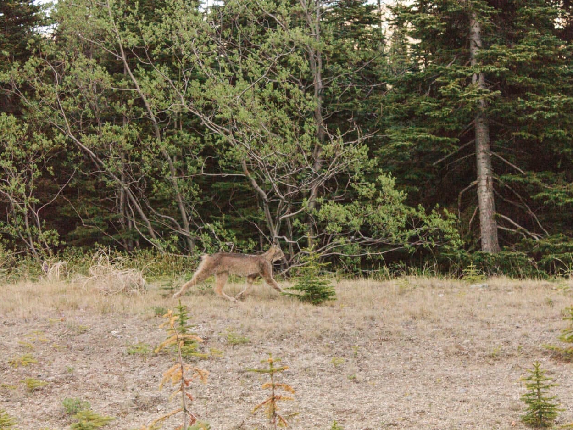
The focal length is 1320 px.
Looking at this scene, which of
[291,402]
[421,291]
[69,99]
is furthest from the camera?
[69,99]

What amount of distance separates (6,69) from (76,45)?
3.82 metres

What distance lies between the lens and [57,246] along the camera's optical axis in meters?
45.5

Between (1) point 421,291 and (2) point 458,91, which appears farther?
(2) point 458,91

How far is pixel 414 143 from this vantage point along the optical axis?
3447cm

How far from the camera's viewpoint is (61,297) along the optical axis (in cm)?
2260

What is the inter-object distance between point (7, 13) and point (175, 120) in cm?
995

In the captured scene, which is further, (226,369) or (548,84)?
(548,84)

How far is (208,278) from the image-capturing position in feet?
85.3

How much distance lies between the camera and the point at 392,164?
131 ft

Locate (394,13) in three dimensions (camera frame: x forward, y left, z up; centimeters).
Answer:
(3625, -298, 556)

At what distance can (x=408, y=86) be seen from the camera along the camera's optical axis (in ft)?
125

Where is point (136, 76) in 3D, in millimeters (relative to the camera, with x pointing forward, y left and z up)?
(42292, 4794, 4427)

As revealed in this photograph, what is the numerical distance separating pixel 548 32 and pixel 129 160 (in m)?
12.6

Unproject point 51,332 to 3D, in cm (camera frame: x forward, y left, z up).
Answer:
(1845, 329, -165)

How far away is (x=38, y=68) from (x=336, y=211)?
48.1ft

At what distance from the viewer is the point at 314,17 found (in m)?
38.7

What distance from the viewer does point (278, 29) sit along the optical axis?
3375 cm

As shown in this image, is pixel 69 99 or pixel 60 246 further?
pixel 60 246

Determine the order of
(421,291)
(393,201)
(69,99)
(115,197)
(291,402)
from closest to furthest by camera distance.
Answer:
(291,402), (421,291), (393,201), (69,99), (115,197)

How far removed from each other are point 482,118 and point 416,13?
11.3 ft

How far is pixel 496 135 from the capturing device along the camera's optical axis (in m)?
39.8

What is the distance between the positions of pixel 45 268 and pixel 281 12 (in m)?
9.57
